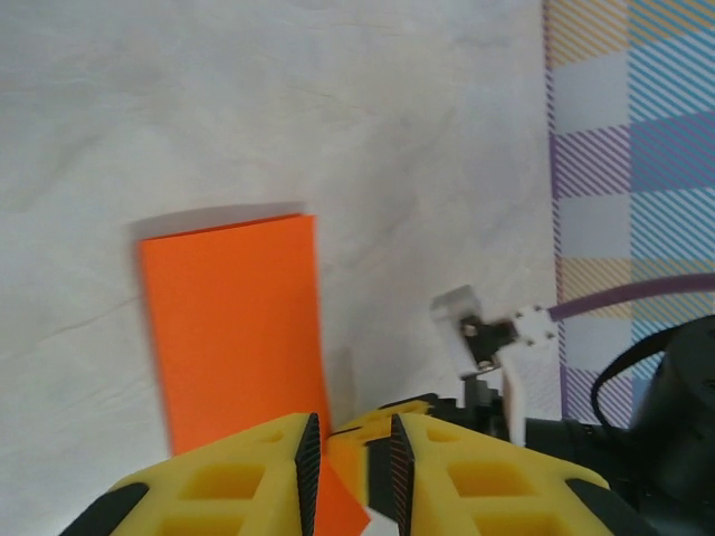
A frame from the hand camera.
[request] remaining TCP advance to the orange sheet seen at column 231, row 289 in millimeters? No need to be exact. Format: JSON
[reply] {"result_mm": 116}
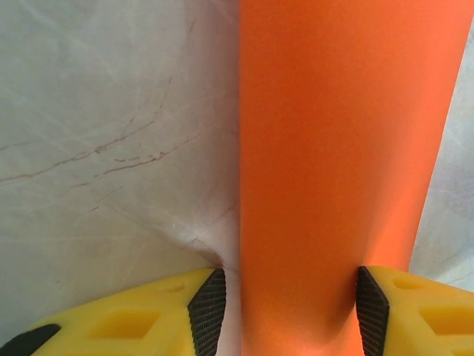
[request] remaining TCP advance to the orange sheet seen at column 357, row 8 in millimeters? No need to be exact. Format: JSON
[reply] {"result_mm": 14}
